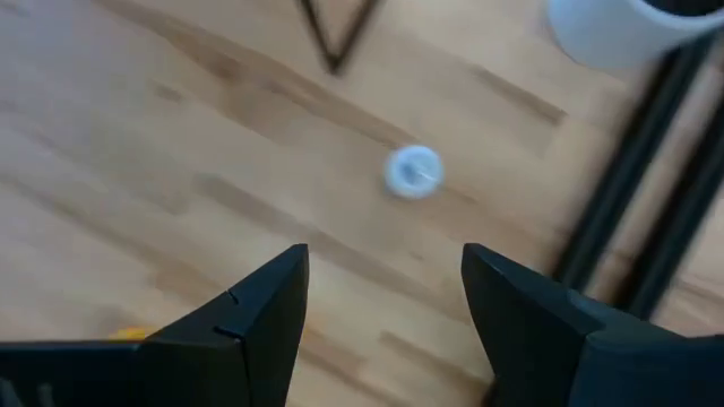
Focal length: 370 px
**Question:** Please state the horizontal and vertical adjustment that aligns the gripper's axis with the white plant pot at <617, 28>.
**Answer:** 15.9cm to the right, 7.9cm up

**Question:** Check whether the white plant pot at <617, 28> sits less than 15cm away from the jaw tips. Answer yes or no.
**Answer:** No

